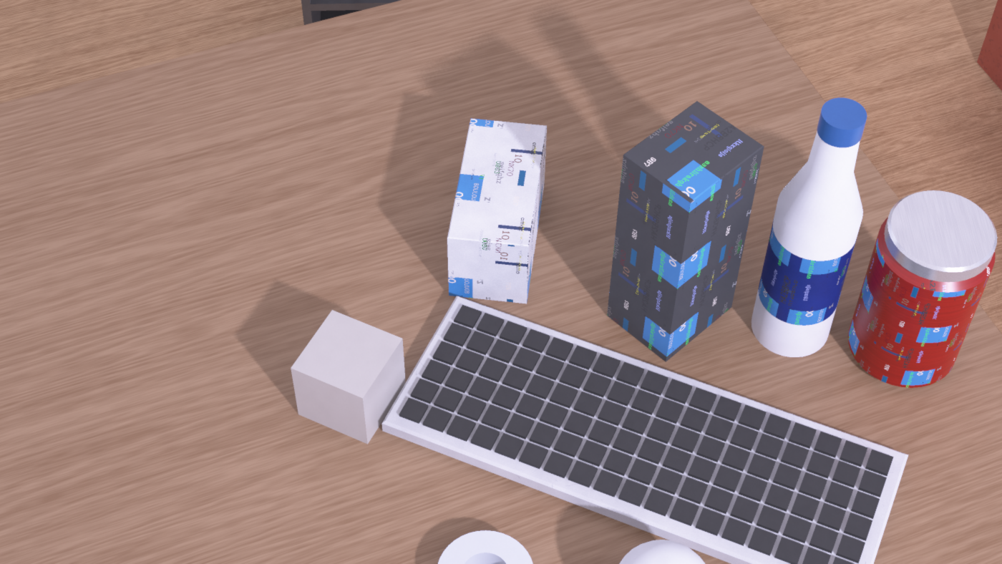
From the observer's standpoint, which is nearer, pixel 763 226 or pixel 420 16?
pixel 763 226

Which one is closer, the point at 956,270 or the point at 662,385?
the point at 956,270

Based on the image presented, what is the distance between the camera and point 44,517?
108.5cm

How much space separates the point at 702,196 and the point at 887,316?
17.7 centimetres

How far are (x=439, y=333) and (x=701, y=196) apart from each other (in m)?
0.245

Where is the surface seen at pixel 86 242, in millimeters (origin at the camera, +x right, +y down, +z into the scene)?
(-334, -31, 1244)

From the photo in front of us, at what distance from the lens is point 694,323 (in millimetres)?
1170

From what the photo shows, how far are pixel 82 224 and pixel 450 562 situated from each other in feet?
1.452

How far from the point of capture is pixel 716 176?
104.8 cm

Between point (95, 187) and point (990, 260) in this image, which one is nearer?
point (990, 260)

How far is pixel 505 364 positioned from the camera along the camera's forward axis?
3.776 ft

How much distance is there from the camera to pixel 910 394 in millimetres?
1158

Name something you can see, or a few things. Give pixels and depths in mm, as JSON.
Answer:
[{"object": "keyboard", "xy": [645, 444], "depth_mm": 1108}, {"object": "bottle", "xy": [812, 238], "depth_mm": 1073}]

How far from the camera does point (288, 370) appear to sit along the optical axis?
1.167 metres

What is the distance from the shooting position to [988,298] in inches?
91.25

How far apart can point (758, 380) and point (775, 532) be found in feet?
0.458

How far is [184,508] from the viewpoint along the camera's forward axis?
1.090m

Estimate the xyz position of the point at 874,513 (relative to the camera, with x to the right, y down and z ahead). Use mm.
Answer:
(260, 161, 1073)
